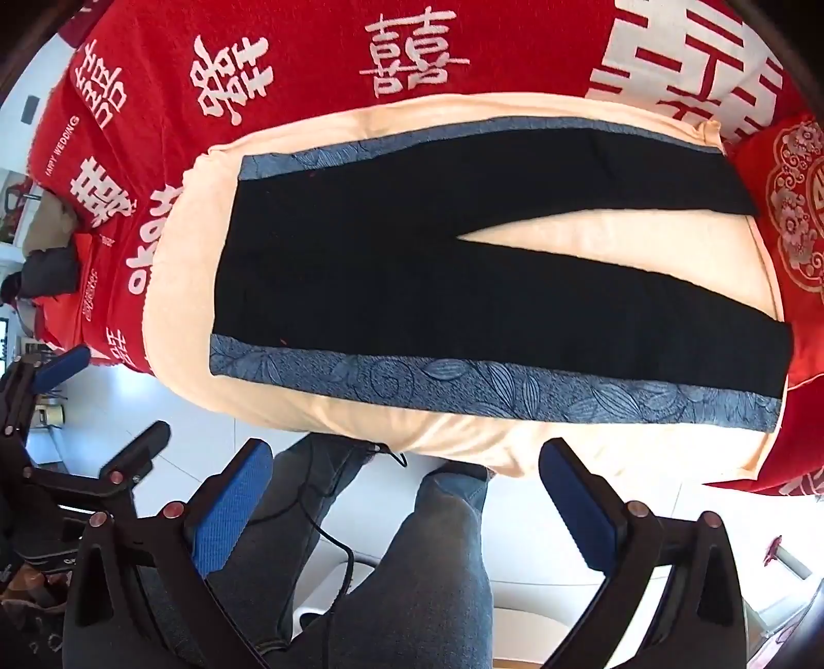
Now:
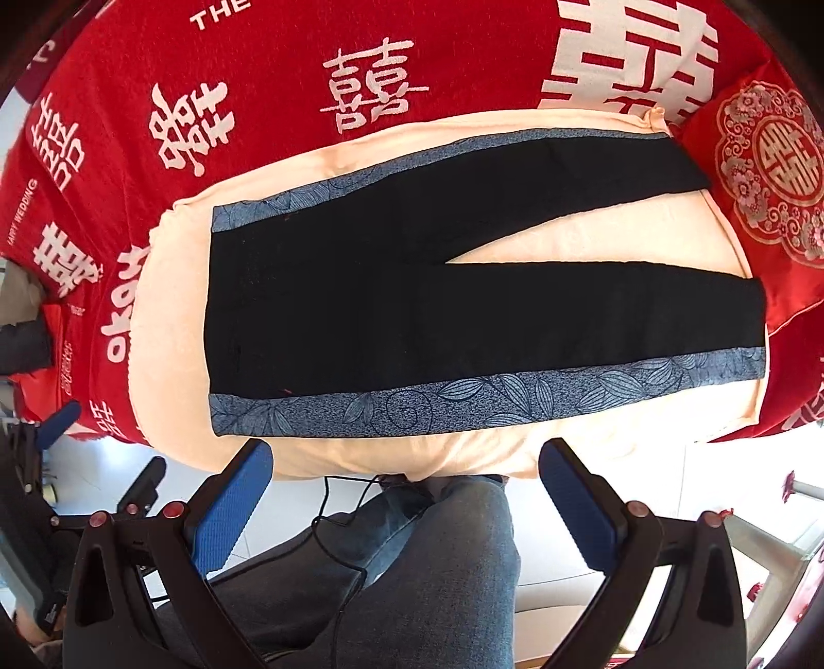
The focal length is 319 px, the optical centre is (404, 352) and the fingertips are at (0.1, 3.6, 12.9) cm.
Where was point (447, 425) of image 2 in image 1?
[426, 402]
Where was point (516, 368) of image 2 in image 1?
[508, 359]
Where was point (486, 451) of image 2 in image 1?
[465, 437]
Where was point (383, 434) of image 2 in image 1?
[363, 399]
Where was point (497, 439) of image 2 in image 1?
[477, 428]
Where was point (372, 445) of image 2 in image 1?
[353, 408]
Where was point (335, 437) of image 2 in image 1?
[318, 393]
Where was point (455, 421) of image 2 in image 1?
[435, 400]
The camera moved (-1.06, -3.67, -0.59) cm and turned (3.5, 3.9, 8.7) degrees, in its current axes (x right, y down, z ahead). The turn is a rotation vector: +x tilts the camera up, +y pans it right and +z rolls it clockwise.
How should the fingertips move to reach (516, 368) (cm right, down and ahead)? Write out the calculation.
Same point in image 1: (508, 359)
Lens distortion: too large to triangulate
Estimated depth ≈ 30.7 cm
Right of the camera ≈ 11.3 cm
Down from the camera ≈ 1.5 cm
Offset = (right, down, depth) − fingertips = (11.3, 1.5, 30.7) − (0.1, 3.6, 12.9) = (11.2, -2.1, 17.8) cm
Between the fingers? no
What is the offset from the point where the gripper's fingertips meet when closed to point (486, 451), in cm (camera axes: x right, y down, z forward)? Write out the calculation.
Same point in image 1: (465, 437)
Lens distortion: too large to triangulate
Estimated depth ≈ 34.1 cm
Right of the camera ≈ 9.3 cm
Down from the camera ≈ 11.1 cm
Offset = (right, down, depth) − fingertips = (9.3, 11.1, 34.1) − (0.1, 3.6, 12.9) = (9.2, 7.5, 21.2) cm
Between the fingers? no
